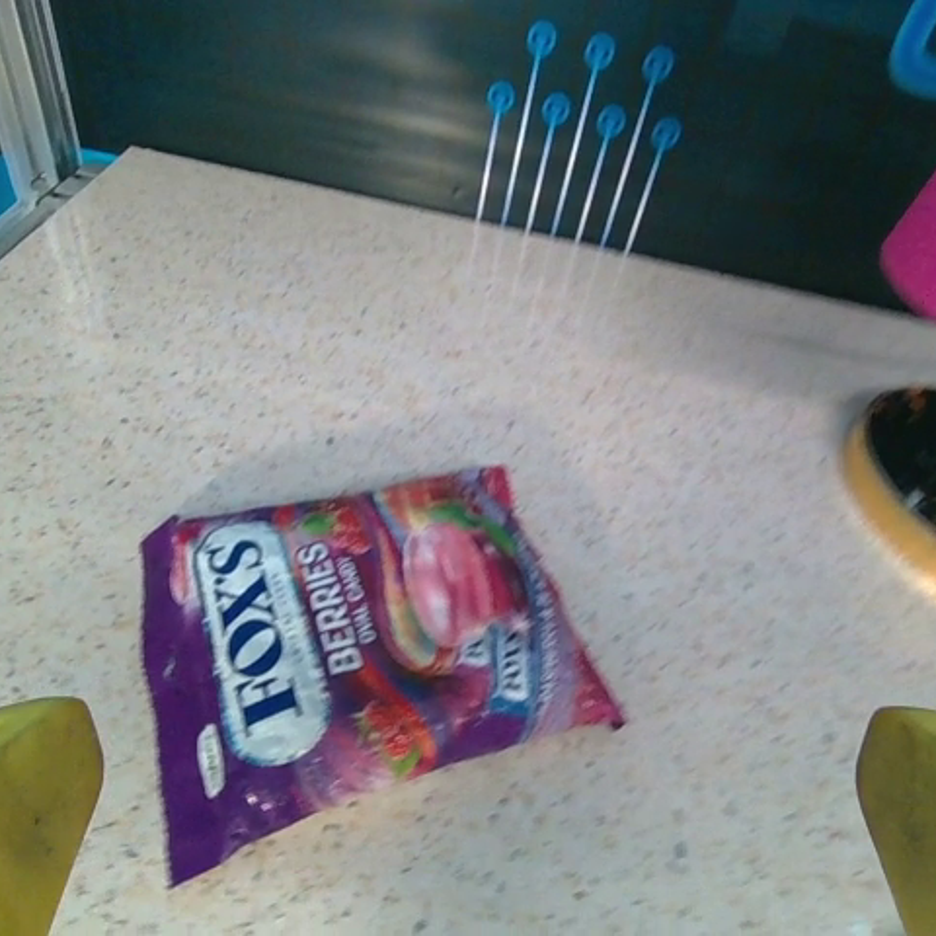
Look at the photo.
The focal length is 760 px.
Question: Determine whether the sweet packet located at <355, 644> is narrower than 30 centimetres.
Answer: yes

Question: I want to know how far the sweet packet located at <355, 644> is from the camera. Measure in cm. Answer in a sentence.
Answer: The camera depth at the sweet packet located at <355, 644> is 27.2 centimetres.

